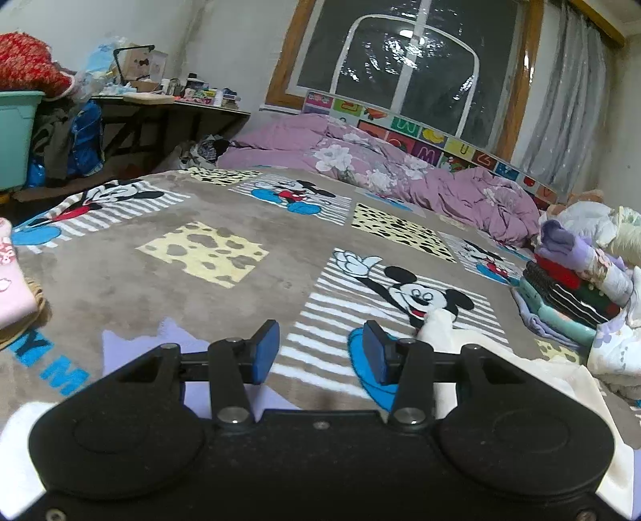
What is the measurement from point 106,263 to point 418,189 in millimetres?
1268

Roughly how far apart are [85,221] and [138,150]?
1.594 m

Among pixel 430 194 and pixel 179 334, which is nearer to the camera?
pixel 179 334

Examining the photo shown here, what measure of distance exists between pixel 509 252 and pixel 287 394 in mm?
1128

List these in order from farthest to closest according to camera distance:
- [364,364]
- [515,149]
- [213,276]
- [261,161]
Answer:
[515,149] > [261,161] > [213,276] > [364,364]

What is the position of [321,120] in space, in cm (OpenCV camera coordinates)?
(-0.3, -71.6, 144.4)

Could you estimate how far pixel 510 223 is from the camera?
1.218 metres

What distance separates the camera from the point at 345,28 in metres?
1.386

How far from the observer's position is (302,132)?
55.00 inches

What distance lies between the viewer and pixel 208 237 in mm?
402

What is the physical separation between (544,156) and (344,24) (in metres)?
1.455

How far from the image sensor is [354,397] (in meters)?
0.213

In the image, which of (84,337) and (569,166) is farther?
(569,166)

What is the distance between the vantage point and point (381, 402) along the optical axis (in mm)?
213

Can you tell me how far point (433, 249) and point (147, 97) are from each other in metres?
1.032

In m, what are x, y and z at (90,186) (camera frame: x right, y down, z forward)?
(-0.794, -0.242, 0.773)

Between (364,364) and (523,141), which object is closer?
(364,364)

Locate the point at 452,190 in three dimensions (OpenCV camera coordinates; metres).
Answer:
(0.639, -0.328, 1.344)

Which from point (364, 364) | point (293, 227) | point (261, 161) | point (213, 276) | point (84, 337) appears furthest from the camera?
point (261, 161)

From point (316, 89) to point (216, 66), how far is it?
27.35 inches

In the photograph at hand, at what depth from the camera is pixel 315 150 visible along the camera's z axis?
1.321 m

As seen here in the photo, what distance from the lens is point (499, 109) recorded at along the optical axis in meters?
1.456

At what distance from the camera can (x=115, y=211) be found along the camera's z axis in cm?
38.2
